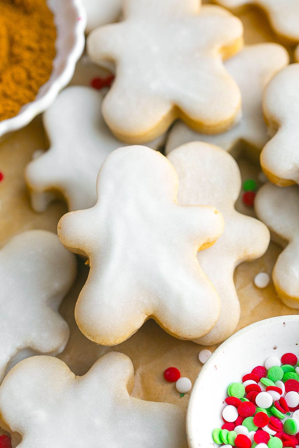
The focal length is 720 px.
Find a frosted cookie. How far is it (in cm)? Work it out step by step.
Position in the image: (239, 229)
Opposite edges: (205, 143), (234, 329)
Size in the image = sqrt((234 - 205)^2 + (329 - 143)^2) = 188 px
Real size ≈ 7.2 cm
Depth = focal length * real size / size in the image = 720 * 7.2 / 188 = 27.6 cm
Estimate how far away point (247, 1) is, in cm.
31.2
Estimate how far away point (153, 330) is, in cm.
27.2
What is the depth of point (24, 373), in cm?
25.2
